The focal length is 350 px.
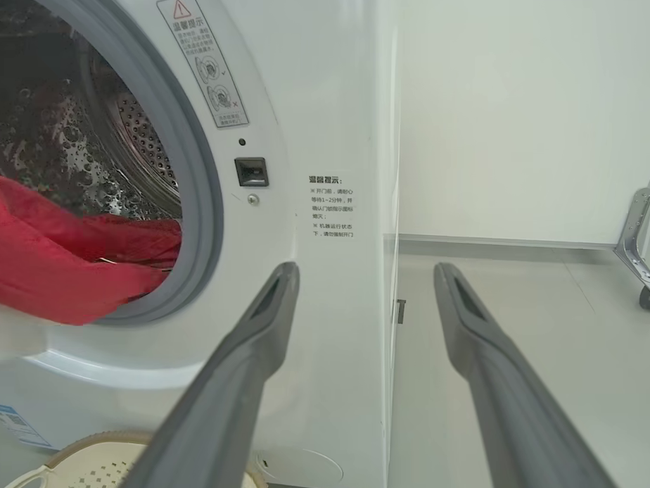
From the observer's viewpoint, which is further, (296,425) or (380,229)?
(296,425)

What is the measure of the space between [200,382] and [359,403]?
0.33 meters

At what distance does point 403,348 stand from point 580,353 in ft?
1.22

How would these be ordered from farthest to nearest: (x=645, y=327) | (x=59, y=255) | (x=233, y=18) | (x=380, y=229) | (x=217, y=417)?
(x=645, y=327)
(x=59, y=255)
(x=380, y=229)
(x=233, y=18)
(x=217, y=417)

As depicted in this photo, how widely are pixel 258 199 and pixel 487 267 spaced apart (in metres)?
0.89

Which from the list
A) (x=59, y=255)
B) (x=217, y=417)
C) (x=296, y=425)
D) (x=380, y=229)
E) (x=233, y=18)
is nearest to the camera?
(x=217, y=417)

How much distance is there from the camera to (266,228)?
0.952 ft

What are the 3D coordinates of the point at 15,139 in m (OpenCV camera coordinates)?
(-0.460, -0.154, 0.540)

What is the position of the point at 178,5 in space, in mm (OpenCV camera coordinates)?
(-91, -148, 227)

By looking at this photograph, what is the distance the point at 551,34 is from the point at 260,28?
2.514 feet

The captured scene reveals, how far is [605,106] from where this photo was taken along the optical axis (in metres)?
0.73

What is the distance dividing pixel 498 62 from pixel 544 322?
0.59 meters

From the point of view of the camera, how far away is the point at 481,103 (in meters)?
0.79

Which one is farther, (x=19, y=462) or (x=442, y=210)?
(x=442, y=210)

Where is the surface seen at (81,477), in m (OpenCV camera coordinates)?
(-0.321, 0.306, 0.441)

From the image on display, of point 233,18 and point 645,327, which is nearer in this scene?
point 233,18

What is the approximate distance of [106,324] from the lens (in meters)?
0.39

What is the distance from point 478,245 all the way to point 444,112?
0.48 m

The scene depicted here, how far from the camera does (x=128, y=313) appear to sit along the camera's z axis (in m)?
0.37

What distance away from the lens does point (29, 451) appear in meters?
0.59

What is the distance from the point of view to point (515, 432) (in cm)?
5.9

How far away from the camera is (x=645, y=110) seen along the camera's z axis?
0.71 metres

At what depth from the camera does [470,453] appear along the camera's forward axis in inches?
20.15
